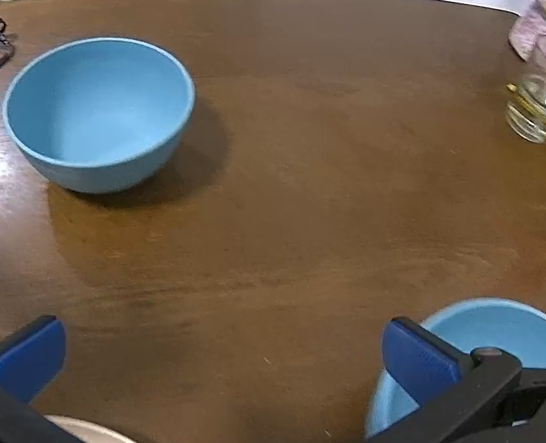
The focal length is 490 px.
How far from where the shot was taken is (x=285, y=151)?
45.2 centimetres

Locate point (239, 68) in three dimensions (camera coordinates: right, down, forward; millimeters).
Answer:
(-35, -166, 511)

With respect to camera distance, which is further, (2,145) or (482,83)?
(482,83)

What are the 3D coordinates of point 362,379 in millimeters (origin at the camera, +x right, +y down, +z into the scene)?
(67, 116, 341)

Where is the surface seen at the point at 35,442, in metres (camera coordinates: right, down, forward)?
(-0.033, 0.032, 0.058)

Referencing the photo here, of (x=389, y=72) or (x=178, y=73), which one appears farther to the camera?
(x=389, y=72)

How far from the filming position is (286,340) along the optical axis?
0.349 meters

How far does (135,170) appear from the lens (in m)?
0.342

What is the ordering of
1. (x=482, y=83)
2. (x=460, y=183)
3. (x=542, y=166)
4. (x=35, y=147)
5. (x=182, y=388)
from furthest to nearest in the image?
(x=482, y=83) → (x=542, y=166) → (x=460, y=183) → (x=35, y=147) → (x=182, y=388)

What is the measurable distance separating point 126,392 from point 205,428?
2.28 inches

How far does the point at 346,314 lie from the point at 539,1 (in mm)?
538

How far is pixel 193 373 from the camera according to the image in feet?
1.058

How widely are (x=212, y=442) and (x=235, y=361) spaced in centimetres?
6.0

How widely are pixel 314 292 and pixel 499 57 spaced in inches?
19.65

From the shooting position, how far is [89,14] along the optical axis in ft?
1.748

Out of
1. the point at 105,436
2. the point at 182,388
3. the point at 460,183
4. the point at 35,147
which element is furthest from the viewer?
the point at 460,183

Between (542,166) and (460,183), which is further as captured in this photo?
(542,166)

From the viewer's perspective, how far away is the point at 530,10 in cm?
61.5

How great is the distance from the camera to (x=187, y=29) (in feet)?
1.769

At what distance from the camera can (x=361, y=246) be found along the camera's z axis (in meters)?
0.407

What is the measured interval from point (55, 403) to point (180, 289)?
0.125 m

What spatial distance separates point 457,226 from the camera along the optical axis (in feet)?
1.437

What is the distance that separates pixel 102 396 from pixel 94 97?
263 mm
